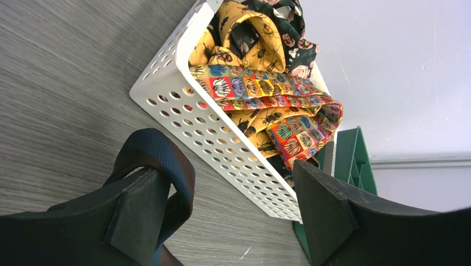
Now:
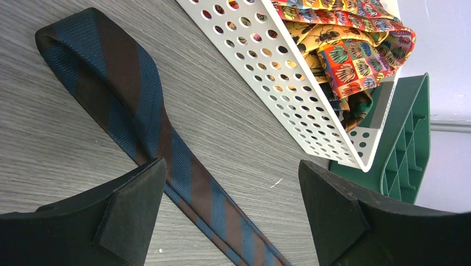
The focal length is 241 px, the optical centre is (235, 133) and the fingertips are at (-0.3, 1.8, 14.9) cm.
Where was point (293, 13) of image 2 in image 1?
[241, 103]
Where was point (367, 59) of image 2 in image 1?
[308, 131]
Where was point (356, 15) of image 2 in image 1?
[293, 95]
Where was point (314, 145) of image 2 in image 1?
[275, 209]
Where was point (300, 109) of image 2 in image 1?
[257, 182]
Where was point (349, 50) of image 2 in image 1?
[292, 126]
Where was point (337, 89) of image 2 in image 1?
[287, 161]
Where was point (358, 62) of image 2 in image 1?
[301, 135]
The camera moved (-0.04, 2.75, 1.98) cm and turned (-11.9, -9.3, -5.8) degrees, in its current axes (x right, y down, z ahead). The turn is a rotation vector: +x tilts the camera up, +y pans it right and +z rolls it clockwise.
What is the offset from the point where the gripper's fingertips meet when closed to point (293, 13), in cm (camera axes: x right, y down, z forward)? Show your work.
Match in image 1: (241, 103)
Lens distortion: small
With the camera's turn undone = (241, 103) rotated by (11.9, 9.3, 5.8) degrees = (288, 52)
Shift in y = 52 - 13 = 39 px
Pixels from centre = 52 - 133 = -81 px
Depth = (focal length × move down - pixels from centre × move ahead) / shift = (241 × 2.75 - (-81) × 1.98) / 39 = (662.75 - (-160.38)) / 39 = 823.13 / 39 = 21.1 cm
Right of the camera = (x - centre x) × depth / focal length = (293 - 235) × 21.1 / 241 = 5.1 cm
Down from the camera = (y - centre y) × depth / focal length = (13 - 133) × 21.1 / 241 = -10.5 cm
Offset = (right, down, depth) - fingertips = (5.1, -10.5, 21.1) - (-0.3, 1.8, 14.9) = (5.4, -12.3, 6.2) cm
Between the fingers? no
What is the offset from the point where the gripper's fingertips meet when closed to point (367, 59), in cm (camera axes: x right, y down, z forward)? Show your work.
Match in image 1: (308, 131)
Lens distortion: small
With the camera's turn undone = (308, 131) rotated by (11.9, 9.3, 5.8) degrees = (358, 89)
Shift in y = 89 - 59 = 30 px
Pixels from centre = 89 - 133 = -44 px
Depth = (focal length × move down - pixels from centre × move ahead) / shift = (241 × 2.75 - (-44) × 1.98) / 30 = (662.75 - (-87.12)) / 30 = 749.87 / 30 = 25.0 cm
Right of the camera ≈ 13.8 cm
Down from the camera ≈ -7.8 cm
Offset = (right, down, depth) - fingertips = (13.8, -7.8, 25.0) - (-0.3, 1.8, 14.9) = (14.1, -9.6, 10.1) cm
Between the fingers? no
